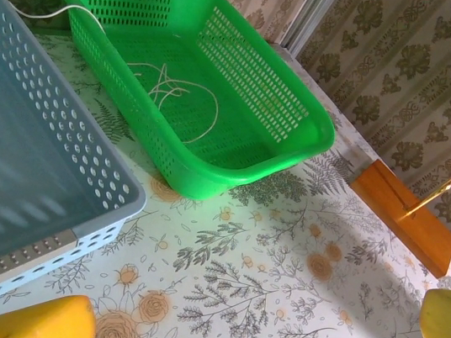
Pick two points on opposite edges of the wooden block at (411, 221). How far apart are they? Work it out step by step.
Real size ≈ 20.9 cm
Edge pixels: (364, 172), (450, 262)
Size in the image = √((450 - 364)² + (262 - 172)²) = 124 px
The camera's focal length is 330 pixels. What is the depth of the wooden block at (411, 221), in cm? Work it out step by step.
Distance from the camera = focal length · real size / size in the image = 330 · 20.9 / 124 = 55.6 cm
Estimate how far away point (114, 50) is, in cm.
33.1
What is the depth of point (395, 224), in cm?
54.9
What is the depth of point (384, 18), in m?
0.675
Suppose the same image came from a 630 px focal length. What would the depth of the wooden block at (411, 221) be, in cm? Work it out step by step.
Distance from the camera = focal length · real size / size in the image = 630 · 20.9 / 124 = 106.2 cm
